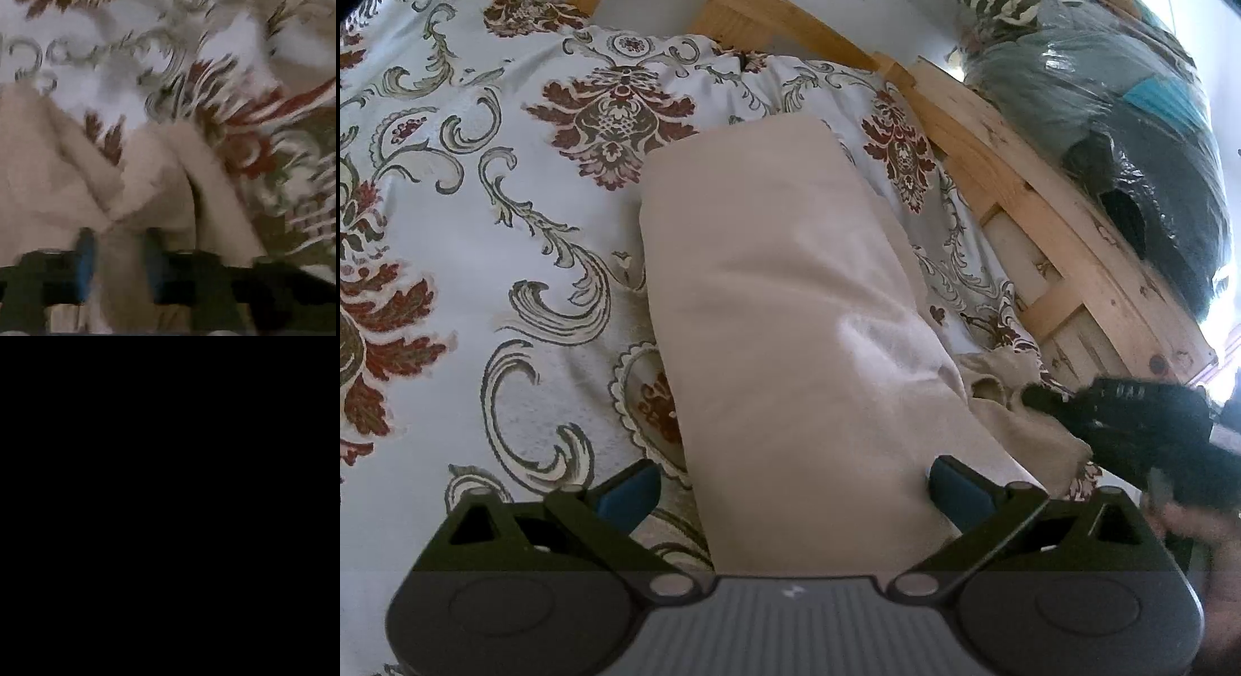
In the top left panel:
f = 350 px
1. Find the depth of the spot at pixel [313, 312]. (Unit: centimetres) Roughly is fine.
That's 7 cm.
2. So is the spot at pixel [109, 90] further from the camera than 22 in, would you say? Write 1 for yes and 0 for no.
0
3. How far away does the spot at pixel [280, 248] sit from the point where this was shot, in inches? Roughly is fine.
Roughly 6 in.
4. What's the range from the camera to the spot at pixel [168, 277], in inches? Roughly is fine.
I'd say 3 in.
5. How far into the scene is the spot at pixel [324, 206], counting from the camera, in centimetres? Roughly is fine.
It's roughly 14 cm from the lens.
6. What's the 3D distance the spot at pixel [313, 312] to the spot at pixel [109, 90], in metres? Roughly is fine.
Close to 0.26 m.
